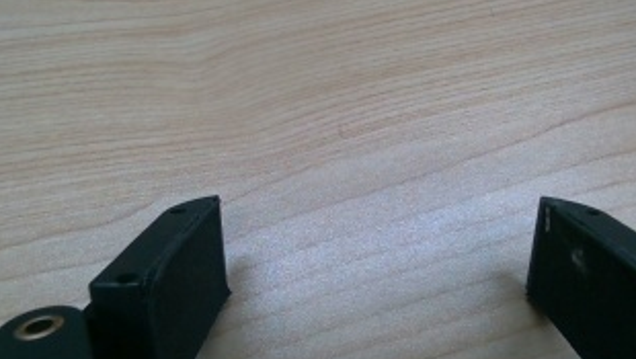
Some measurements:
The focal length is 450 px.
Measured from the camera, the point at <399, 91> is 0.14 meters away.
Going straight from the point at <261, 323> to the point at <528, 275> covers 0.06 meters.
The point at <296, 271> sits 0.11 meters from the camera.
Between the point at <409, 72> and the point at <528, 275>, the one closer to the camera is the point at <528, 275>.
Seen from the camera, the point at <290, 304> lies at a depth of 0.10 meters.
